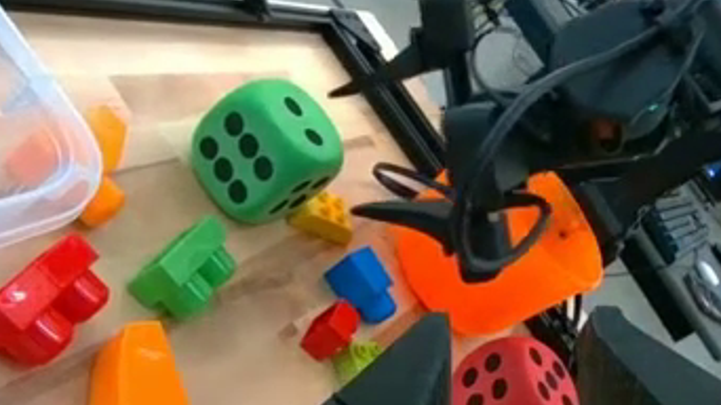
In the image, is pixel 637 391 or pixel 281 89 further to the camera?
pixel 281 89

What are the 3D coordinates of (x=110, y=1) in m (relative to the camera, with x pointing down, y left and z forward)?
(-0.152, 0.186, 0.548)

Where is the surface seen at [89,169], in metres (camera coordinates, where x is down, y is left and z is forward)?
(-0.011, 0.090, 0.245)

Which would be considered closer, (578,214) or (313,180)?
(313,180)

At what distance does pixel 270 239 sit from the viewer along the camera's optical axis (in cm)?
53.3

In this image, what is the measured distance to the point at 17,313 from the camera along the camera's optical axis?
32.7 cm

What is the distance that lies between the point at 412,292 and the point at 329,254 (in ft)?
0.310

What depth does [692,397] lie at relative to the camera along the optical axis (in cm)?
7.0

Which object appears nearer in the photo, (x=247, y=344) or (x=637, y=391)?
(x=637, y=391)

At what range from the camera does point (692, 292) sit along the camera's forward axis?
111.7cm

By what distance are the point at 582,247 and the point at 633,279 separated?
1.946 ft

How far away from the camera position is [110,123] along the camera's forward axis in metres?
0.440

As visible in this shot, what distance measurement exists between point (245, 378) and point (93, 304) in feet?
0.364

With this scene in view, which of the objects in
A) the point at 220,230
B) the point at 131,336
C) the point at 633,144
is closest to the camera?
the point at 131,336

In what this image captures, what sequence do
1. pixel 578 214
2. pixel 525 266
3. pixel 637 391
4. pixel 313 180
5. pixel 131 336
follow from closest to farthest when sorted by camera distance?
pixel 637 391 → pixel 131 336 → pixel 313 180 → pixel 525 266 → pixel 578 214

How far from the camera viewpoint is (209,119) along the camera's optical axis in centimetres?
50.3

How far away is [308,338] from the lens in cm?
48.5

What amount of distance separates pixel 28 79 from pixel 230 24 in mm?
446

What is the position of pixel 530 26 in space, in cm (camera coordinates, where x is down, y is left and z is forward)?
(-32.2, -31.3, 122.9)

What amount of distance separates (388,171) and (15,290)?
43.9cm

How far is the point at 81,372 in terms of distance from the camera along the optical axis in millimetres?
367

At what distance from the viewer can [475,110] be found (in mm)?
395
